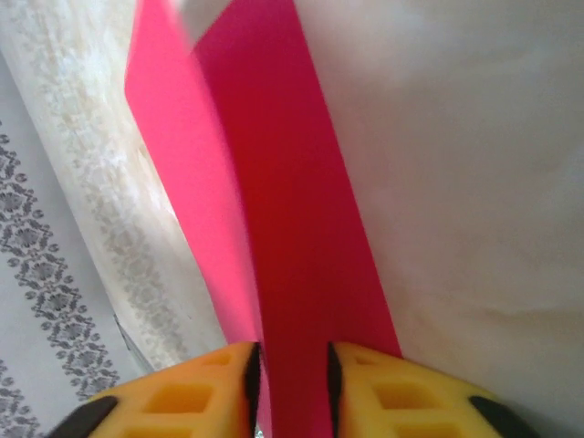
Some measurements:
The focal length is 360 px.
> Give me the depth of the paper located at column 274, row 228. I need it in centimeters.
Looks like 8 cm.
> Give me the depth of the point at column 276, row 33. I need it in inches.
Depth: 3 in.
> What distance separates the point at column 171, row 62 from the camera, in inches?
Its depth is about 4 in.
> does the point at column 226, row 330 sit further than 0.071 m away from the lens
yes
